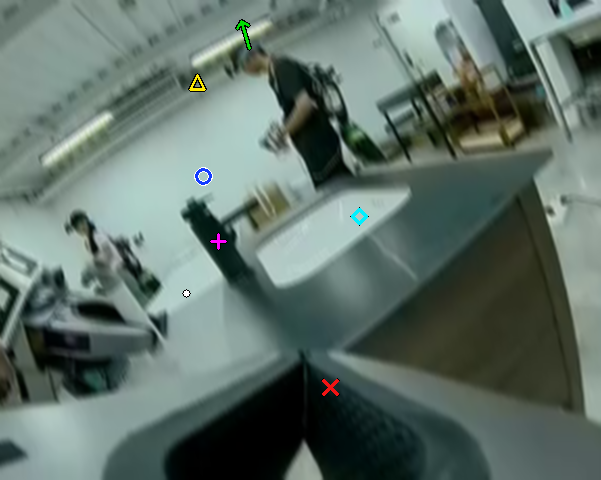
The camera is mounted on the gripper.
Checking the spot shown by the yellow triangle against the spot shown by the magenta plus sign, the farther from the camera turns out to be the spot shown by the yellow triangle.
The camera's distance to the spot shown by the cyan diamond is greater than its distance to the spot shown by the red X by 0.63 meters.
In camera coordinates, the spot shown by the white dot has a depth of 1.72 meters.
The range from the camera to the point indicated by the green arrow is 3.40 meters.
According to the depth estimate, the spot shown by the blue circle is 4.14 meters from the camera.
